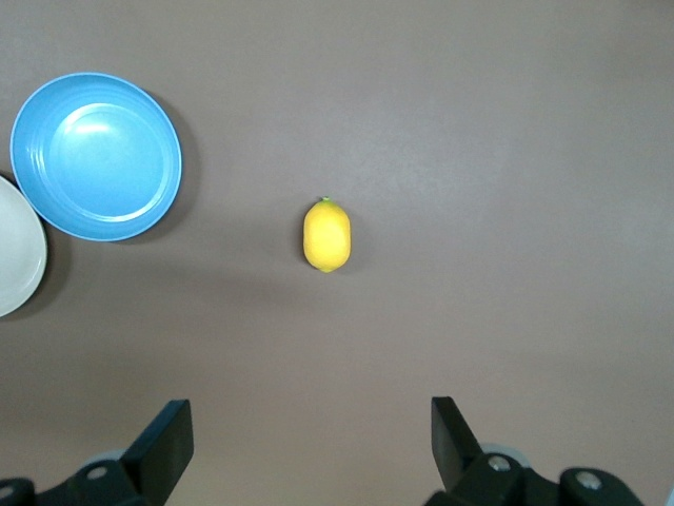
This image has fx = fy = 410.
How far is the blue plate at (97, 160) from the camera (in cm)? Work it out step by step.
Real span ≈ 19.6 cm
Edges: (39, 213), (153, 99)
Span in the image = √((153 − 39)² + (213 − 99)²) = 161 px
Depth = focal length × real span ÷ span in the image = 410 × 19.6 ÷ 161 = 49.9 cm
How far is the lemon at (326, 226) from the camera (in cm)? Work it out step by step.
Real span ≈ 9.3 cm
Edges: (326, 197), (326, 272)
Span in the image = 272 − 197 = 75 px
Depth = focal length × real span ÷ span in the image = 410 × 9.3 ÷ 75 = 50.8 cm
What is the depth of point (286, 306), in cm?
55.5
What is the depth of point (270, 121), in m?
0.515
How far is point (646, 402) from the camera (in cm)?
61.3
